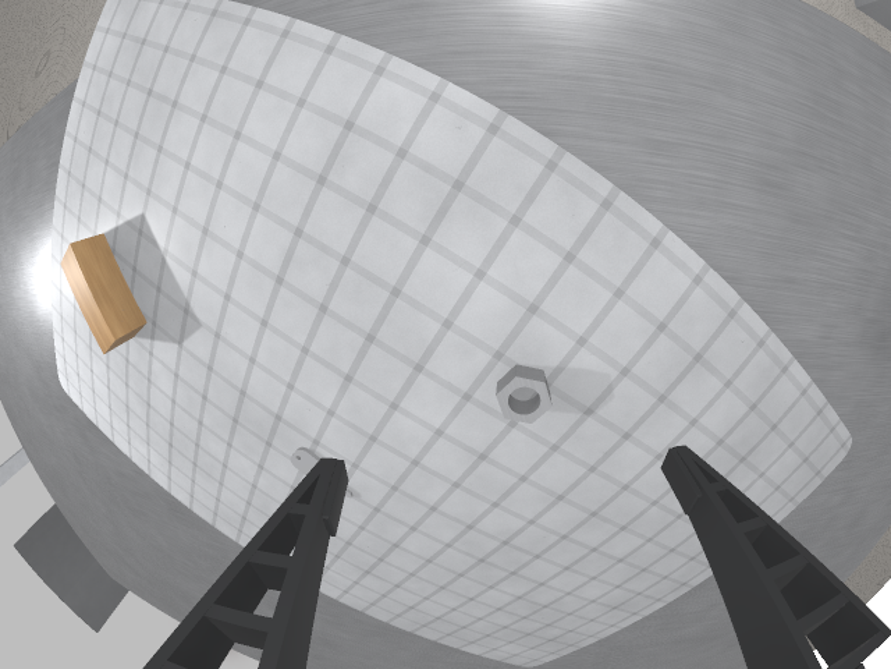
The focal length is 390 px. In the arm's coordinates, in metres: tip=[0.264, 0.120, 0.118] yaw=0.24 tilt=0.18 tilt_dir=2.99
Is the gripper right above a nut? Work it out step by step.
Nut: at (525, 406)
Where the gripper would land: (517, 331)
Gap right in the picture ≈ 0.008 m
Gap up in the picture ≈ -0.040 m
Picture right, in the arm's axes = (cos(yaw), sin(yaw)) = (cos(0.24), sin(0.24)) = (0.971, 0.238)
Picture up, in the arm's axes = (-sin(yaw), cos(yaw)) = (-0.238, 0.971)
Move = gap right × picture right + gap up × picture up = 0.008 × (0.971, 0.238) + (-0.040) × (-0.238, 0.971) = (0.017, -0.037) m
New position = tip + move = (0.264, 0.120) + (0.017, -0.037) = (0.281, 0.083) m
Distance to move = √(0.017² + (-0.037)²) = 0.041 m
Lined up (within 0.02 m)? 0.041 ≥ 0.02, so no
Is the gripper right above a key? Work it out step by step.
Key: at (306, 462)
Where the gripper would land: (517, 331)
Gap right in the picture ≈ -0.133 m
Gap up in the picture ≈ -0.106 m
Picture right, in the arm's axes = (cos(yaw), sin(yaw)) = (cos(0.24), sin(0.24)) = (0.971, 0.238)
Picture up, in the arm's axes = (-sin(yaw), cos(yaw)) = (-0.238, 0.971)
Move = gap right × picture right + gap up × picture up = -0.133 × (0.971, 0.238) + (-0.106) × (-0.238, 0.971) = (-0.104, -0.135) m
New position = tip + move = (0.264, 0.120) + (-0.104, -0.135) = (0.160, -0.015) m
Distance to move = √((-0.104)² + (-0.135)²) = 0.170 m
Lined up (within 0.02 m)? 0.170 ≥ 0.02, so no
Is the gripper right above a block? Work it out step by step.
Block: at (102, 291)
Where the gripper would land: (517, 331)
Gap right in the picture ≈ -0.283 m
Gap up in the picture ≈ 0.022 m
Picture right, in the arm's axes = (cos(yaw), sin(yaw)) = (cos(0.24), sin(0.24)) = (0.971, 0.238)
Picture up, in the arm's axes = (-sin(yaw), cos(yaw)) = (-0.238, 0.971)
Move = gap right × picture right + gap up × picture up = -0.283 × (0.971, 0.238) + 0.022 × (-0.238, 0.971) = (-0.280, -0.046) m
New position = tip + move = (0.264, 0.120) + (-0.280, -0.046) = (-0.016, 0.074) m
Distance to move = √((-0.280)² + (-0.046)²) = 0.284 m
Lined up (within 0.02 m)? 0.284 ≥ 0.02, so no
